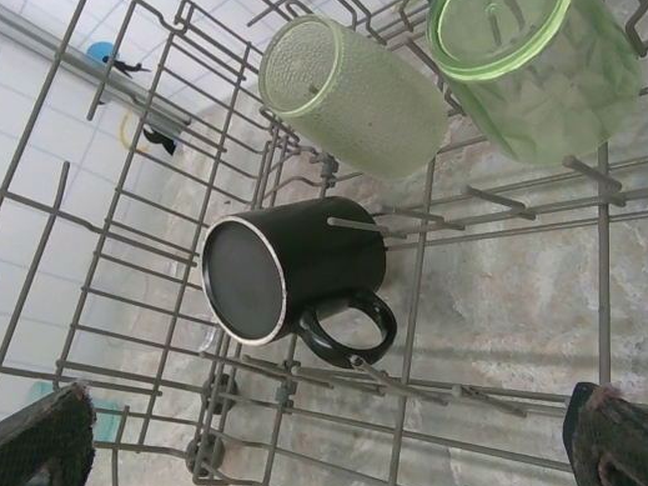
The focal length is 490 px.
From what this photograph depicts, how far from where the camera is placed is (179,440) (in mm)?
499

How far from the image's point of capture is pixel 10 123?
71.3 centimetres

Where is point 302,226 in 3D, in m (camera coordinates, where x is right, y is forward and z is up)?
(-0.013, 0.292, 0.010)

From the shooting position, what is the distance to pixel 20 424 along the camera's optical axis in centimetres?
7.5

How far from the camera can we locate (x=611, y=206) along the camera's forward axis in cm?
27.2

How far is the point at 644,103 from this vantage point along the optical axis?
0.281 meters

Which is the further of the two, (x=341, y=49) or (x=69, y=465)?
(x=341, y=49)

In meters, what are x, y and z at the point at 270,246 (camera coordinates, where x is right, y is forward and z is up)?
(-0.030, 0.275, -0.002)

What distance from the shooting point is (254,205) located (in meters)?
0.551

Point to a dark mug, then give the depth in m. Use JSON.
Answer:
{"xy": [287, 264], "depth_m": 0.271}

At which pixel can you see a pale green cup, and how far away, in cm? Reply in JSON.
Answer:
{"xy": [350, 95], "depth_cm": 26.6}

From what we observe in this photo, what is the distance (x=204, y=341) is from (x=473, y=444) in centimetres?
33.2

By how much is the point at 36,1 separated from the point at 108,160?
25.0 cm

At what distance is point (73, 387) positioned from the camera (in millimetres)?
89

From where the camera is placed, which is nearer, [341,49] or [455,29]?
[455,29]

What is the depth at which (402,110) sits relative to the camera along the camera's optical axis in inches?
11.71

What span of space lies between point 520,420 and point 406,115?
18.8cm

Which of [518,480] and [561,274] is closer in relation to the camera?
[518,480]

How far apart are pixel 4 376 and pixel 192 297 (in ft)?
1.138
